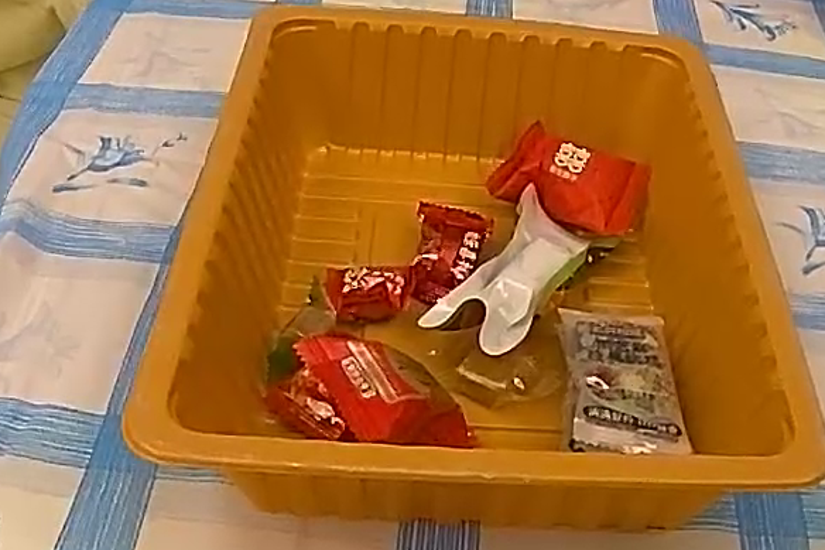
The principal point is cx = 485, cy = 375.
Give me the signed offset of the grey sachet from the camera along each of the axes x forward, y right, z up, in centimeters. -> [37.6, 6.3, -2.5]
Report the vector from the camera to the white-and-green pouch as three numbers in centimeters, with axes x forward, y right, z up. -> [41.8, 2.5, 1.5]
